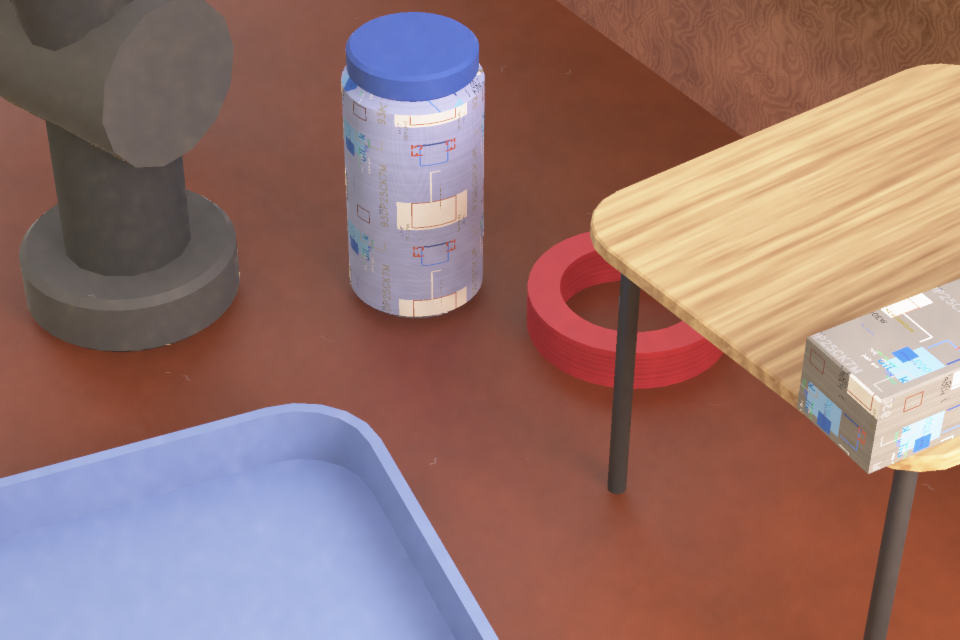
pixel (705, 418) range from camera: 100.8 centimetres
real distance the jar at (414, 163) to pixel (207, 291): 13.6 centimetres
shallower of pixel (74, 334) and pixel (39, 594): Pixel (39, 594)
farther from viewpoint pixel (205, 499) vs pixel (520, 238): Pixel (520, 238)
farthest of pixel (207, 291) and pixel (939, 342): Pixel (207, 291)
